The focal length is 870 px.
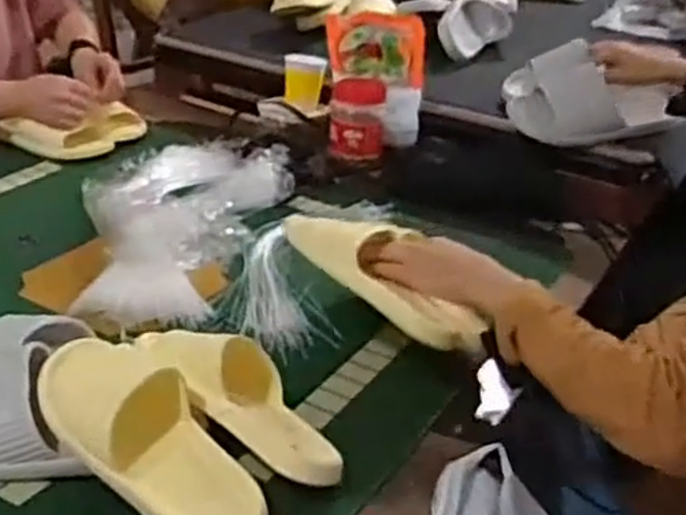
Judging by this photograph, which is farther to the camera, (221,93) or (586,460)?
(221,93)

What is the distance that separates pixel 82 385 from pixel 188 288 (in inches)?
12.87

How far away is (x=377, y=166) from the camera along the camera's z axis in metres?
1.568

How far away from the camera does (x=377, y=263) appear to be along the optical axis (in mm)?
1004

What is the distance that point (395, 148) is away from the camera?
155.6cm

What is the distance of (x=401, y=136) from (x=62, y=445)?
93.5 centimetres

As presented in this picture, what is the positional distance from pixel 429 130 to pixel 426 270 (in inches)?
24.18

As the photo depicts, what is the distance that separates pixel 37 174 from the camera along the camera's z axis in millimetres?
1394

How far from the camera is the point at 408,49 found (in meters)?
1.509

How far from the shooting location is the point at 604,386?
2.674 feet

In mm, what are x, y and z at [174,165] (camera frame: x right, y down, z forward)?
(-273, -150, 1412)

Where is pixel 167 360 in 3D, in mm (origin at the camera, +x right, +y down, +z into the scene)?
(-163, 96, 805)

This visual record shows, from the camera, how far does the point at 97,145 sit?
1510 mm

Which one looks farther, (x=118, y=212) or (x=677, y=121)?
(x=677, y=121)

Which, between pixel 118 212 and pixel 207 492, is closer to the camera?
pixel 207 492

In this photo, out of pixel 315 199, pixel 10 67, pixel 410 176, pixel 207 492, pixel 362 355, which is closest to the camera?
pixel 207 492

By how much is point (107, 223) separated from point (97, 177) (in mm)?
249

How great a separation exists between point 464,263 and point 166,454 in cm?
38.1

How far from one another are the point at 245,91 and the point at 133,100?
0.770 ft

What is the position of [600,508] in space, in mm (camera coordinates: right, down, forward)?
(316, 308, 1081)

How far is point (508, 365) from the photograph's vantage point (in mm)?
897

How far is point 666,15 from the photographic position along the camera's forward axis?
2378 millimetres

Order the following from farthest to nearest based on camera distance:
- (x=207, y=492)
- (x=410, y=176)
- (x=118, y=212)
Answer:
(x=410, y=176) > (x=118, y=212) > (x=207, y=492)
